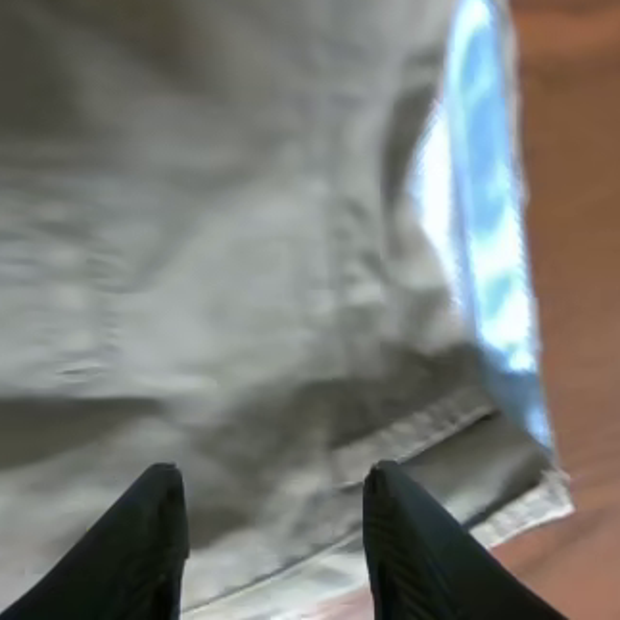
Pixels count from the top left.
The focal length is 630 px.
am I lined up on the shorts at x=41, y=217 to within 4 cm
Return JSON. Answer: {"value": false}
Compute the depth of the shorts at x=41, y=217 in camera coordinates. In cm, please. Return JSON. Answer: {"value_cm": 17.2}
